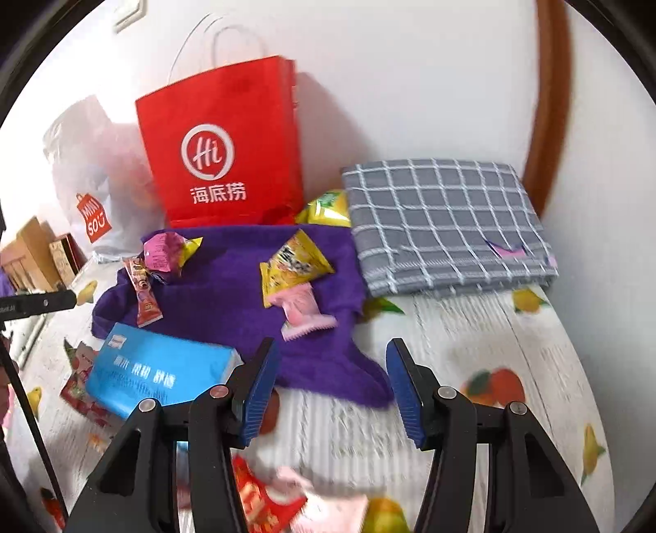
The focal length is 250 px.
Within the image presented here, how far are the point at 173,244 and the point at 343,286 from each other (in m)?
0.237

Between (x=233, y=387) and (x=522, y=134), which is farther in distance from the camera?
(x=522, y=134)

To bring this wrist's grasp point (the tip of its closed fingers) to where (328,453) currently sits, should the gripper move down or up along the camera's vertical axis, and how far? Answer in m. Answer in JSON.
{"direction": "down", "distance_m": 0.102}

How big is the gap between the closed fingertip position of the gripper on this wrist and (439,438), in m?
0.078

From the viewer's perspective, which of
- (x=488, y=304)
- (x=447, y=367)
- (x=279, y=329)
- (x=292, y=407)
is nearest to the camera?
(x=292, y=407)

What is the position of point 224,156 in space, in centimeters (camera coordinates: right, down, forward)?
(-14.3, -16.3, 28.5)

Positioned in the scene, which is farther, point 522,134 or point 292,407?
point 522,134

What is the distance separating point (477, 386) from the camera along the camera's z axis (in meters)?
0.199

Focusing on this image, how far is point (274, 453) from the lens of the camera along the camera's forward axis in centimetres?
16.5

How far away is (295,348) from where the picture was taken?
22.3cm

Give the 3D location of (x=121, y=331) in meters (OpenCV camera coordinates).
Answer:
(-0.207, 0.051, 0.180)

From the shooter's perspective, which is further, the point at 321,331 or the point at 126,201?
the point at 126,201

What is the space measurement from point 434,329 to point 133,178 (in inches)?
19.70

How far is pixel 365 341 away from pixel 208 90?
353mm

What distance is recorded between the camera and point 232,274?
0.320m

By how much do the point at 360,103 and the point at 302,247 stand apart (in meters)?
0.266

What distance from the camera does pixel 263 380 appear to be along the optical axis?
8.4cm

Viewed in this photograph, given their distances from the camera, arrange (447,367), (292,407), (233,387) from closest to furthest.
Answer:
(233,387) → (292,407) → (447,367)

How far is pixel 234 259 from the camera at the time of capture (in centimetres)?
34.3

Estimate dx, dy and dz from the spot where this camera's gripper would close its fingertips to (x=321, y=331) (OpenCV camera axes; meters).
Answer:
(-0.012, 0.013, 0.108)

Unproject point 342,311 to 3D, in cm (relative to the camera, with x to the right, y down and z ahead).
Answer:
(1.0, 3.0, 23.5)

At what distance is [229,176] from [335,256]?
0.602 ft

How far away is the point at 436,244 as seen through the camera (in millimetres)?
308

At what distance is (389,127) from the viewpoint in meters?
0.360

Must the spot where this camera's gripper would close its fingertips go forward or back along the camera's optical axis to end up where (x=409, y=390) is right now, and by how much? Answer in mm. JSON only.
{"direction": "back", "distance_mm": 52}

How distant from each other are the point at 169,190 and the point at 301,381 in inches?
13.46

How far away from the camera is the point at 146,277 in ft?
0.938
